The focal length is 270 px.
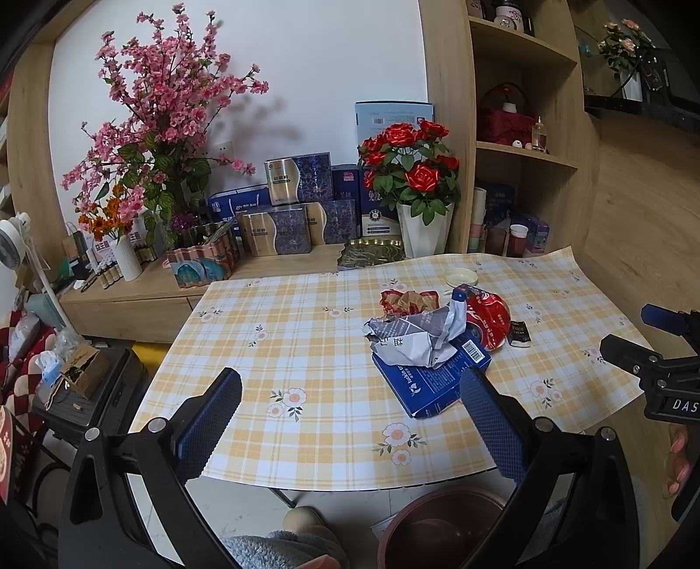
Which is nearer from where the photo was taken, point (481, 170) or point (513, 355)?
point (513, 355)

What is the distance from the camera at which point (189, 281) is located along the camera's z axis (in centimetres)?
78.4

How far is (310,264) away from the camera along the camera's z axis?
0.85m

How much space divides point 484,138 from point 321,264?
73.9 cm

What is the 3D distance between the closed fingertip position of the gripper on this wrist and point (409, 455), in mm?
278

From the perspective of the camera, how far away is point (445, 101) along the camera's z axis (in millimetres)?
642

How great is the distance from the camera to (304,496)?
639mm

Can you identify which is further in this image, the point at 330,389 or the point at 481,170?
the point at 481,170

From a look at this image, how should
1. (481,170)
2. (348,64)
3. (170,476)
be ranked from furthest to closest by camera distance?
1. (481,170)
2. (348,64)
3. (170,476)

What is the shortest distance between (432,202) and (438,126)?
214mm

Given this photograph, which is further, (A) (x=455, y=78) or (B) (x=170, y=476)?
(A) (x=455, y=78)

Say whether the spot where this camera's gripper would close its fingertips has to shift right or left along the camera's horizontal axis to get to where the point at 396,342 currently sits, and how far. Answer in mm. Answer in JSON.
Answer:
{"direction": "right", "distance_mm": 64}

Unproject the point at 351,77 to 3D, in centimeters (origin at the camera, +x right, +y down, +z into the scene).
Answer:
(1.2, -77.4, 75.0)

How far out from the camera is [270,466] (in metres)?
0.31

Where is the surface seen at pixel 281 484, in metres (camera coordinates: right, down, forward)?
(-0.089, 0.259, 0.284)

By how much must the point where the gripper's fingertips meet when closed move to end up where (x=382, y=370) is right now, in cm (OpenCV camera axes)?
(5.1, 8.2, 25.3)

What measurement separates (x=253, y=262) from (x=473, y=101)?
84.7cm

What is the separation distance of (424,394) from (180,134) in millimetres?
991

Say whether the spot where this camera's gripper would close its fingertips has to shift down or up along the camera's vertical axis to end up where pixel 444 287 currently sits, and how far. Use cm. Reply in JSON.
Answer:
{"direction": "up", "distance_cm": 4.4}

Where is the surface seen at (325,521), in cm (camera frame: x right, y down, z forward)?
(-6.7, 66.7, 56.5)

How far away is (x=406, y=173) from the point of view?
605 millimetres

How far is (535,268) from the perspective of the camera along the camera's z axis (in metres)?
0.70

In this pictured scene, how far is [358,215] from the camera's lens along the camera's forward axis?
37.05 inches

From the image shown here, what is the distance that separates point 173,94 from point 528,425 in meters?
0.97

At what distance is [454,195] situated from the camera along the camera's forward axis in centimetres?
70.3

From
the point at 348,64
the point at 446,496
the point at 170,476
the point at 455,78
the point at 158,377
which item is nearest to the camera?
the point at 170,476

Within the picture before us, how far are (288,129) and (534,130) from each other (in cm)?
87.1
